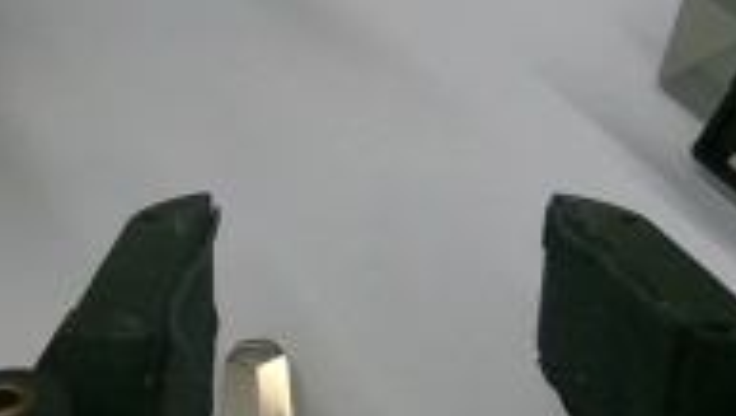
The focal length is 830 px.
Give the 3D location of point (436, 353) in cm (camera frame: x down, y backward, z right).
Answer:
(2.8, -15.9, 1.3)

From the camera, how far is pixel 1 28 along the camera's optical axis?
222mm

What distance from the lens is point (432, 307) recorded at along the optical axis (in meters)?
0.166

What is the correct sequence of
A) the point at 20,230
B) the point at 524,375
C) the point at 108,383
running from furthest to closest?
the point at 20,230 → the point at 524,375 → the point at 108,383

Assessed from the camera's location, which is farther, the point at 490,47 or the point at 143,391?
the point at 490,47

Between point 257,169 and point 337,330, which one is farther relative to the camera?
point 257,169

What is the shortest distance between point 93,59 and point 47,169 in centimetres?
3.9

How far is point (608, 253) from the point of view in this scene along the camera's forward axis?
8.0 centimetres

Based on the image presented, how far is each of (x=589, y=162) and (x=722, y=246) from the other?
0.033 meters

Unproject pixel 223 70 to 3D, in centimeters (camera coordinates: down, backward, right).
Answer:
(-3.5, -21.0, -3.7)

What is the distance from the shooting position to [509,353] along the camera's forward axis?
0.159 meters

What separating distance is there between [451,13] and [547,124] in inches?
1.83

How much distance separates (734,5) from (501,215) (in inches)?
2.45

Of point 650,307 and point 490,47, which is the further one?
point 490,47

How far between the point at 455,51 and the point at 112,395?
16.5 centimetres

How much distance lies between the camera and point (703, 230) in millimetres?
178

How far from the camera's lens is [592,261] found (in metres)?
0.081

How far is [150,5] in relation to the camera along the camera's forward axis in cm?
22.7

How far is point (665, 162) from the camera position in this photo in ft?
0.625

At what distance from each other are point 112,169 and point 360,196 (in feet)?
0.190

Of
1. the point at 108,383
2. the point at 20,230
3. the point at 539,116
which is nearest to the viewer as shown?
the point at 108,383

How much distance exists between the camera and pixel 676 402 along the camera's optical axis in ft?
0.222

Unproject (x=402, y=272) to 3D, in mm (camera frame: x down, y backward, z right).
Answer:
(13, -170, 7)
